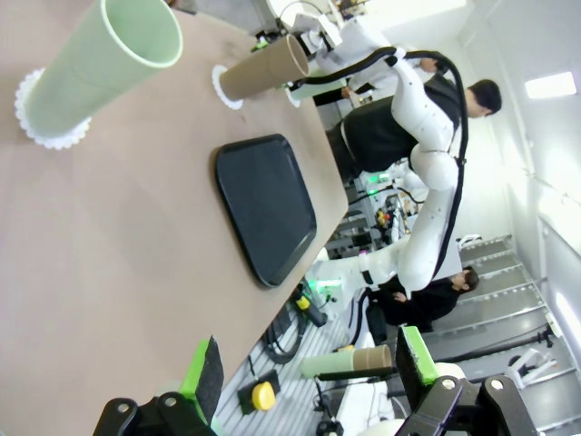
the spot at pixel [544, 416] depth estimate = 186 centimetres
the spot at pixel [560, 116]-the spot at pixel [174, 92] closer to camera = the spot at pixel [174, 92]
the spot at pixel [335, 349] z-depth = 113 centimetres
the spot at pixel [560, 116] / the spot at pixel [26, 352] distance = 361 centimetres
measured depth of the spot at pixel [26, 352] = 20 centimetres
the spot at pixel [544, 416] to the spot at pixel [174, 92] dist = 332 centimetres
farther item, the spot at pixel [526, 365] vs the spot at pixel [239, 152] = the spot at pixel [526, 365]
